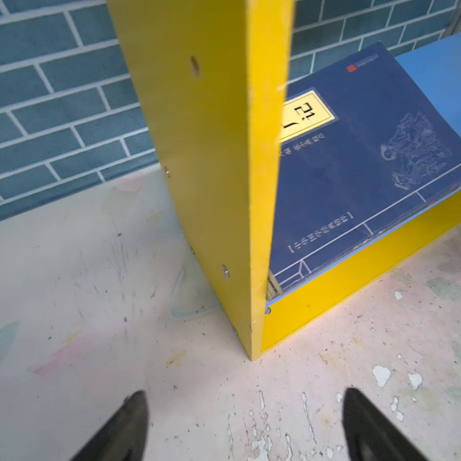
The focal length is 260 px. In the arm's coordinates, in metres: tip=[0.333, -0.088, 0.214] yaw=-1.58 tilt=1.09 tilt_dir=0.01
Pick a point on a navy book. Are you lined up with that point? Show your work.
Navy book: pixel (375, 157)
Going straight down, the gripper lands at: (247, 434)
Gap right in the picture ≈ 0.095 m
Gap up in the picture ≈ 0.142 m
Picture right, in the arm's axes = (cos(yaw), sin(yaw)) = (cos(-1.58), sin(-1.58)) = (-0.009, -1.000)
Picture up, in the arm's axes = (-sin(yaw), cos(yaw)) = (1.000, -0.009)
Move = gap right × picture right + gap up × picture up = 0.095 × (-0.009, -1.000) + 0.142 × (1.000, -0.009) = (0.141, -0.096) m
Target = tip + move = (0.333, -0.088) + (0.141, -0.096) = (0.474, -0.184) m
Length of the move = √(0.141² + (-0.096)²) = 0.171 m
Lined up (within 0.02 m)? 0.171 ≥ 0.02, so no
